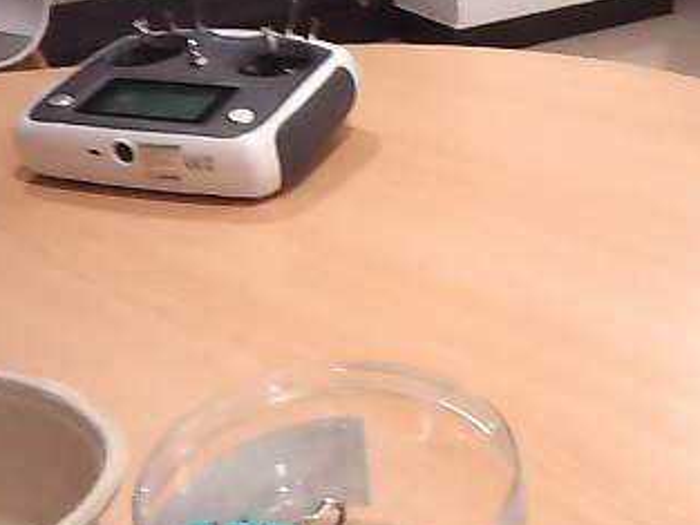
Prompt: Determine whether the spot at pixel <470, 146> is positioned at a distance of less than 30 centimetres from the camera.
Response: no

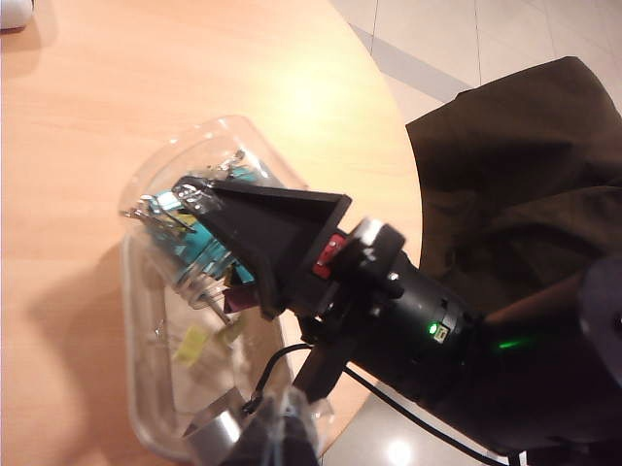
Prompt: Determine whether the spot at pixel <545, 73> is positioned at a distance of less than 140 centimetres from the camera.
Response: yes

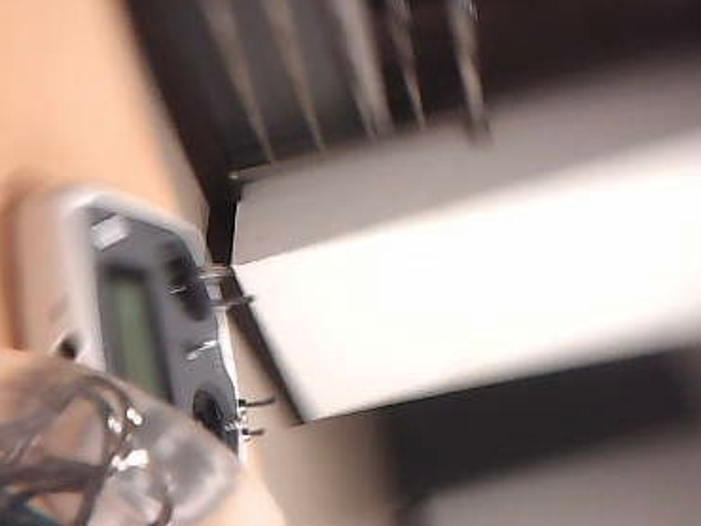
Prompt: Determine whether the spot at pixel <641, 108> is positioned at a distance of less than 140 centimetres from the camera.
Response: no

